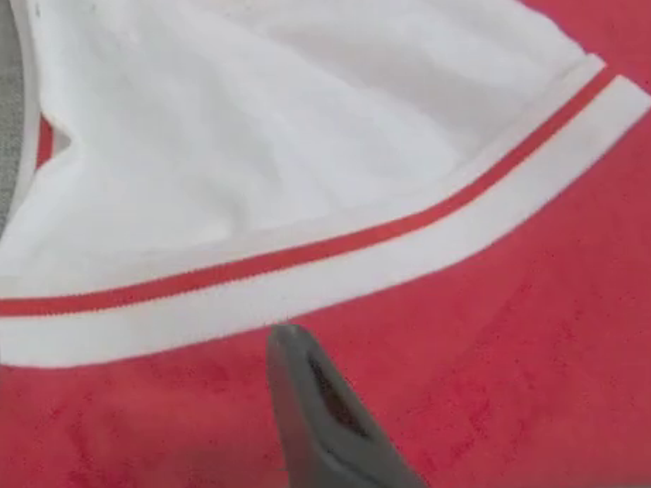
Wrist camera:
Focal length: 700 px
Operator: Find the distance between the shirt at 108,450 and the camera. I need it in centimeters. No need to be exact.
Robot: 12
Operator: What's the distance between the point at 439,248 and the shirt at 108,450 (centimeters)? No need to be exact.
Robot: 8
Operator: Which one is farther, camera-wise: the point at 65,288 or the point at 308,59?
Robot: point at 308,59
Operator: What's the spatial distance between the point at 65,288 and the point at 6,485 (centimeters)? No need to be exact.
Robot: 4
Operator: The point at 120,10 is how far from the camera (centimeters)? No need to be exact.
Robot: 16
